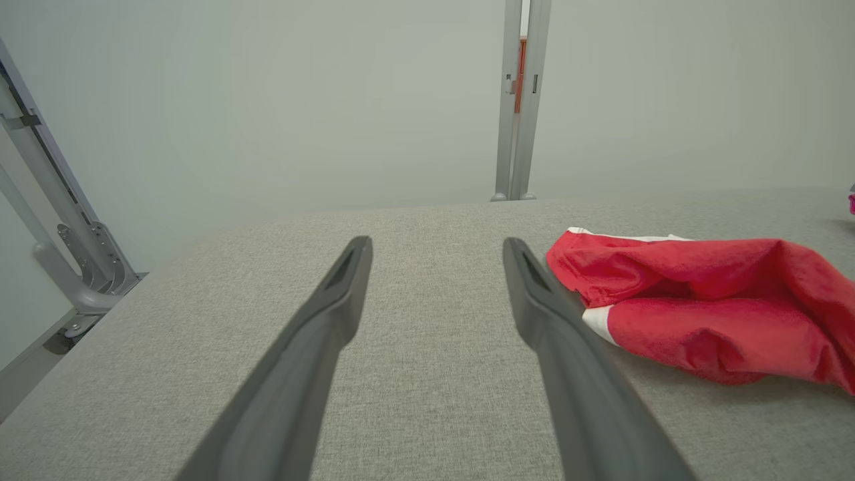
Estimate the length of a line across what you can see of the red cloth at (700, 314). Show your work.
Physical size ≈ 8.7 cm
Endpoints: (696, 374), (707, 241)
Apparent size = √((707 − 696)² + (374 − 241)²) = 133 px
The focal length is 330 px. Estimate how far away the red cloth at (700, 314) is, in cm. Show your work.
Depth = focal length × physical size / apparent size = 330 × 8.7 / 133 = 21.6 cm
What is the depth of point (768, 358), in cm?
17.2
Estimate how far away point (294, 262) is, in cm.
35.7
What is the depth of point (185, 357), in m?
0.258
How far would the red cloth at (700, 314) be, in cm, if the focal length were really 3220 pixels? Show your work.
Depth = focal length × physical size / apparent size = 3220 × 8.7 / 133 = 210.6 cm
